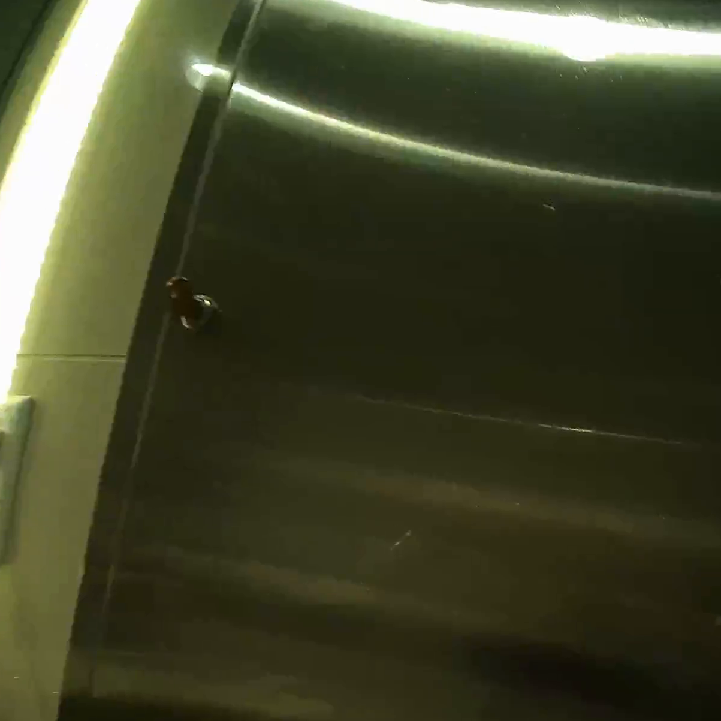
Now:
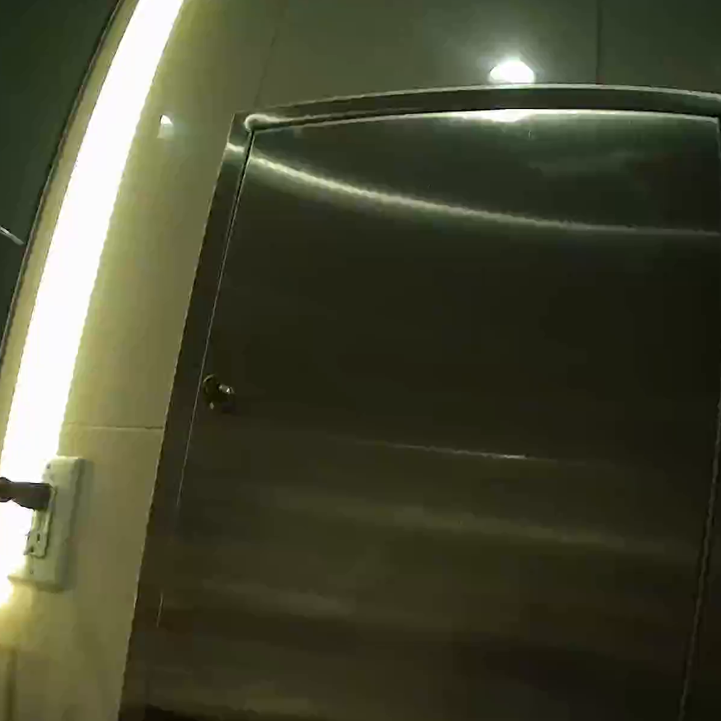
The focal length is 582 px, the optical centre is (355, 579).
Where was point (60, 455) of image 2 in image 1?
[10, 395]
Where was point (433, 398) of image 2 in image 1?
[491, 305]
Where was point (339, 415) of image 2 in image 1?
[354, 330]
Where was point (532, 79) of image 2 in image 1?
out of view
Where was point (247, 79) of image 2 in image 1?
out of view
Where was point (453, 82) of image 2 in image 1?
out of view
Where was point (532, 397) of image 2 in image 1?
[642, 304]
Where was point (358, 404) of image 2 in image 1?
[381, 315]
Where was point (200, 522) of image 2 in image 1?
[162, 480]
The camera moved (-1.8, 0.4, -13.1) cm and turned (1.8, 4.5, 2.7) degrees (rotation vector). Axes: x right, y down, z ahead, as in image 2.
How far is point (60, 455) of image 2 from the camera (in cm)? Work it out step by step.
In image 1: (10, 395)
Lens distortion: too large to triangulate
Depth by eye ≈ 51.4 cm
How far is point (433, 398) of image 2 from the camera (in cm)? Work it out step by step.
In image 1: (491, 305)
Lens distortion: too large to triangulate
Depth by eye ≈ 40.7 cm
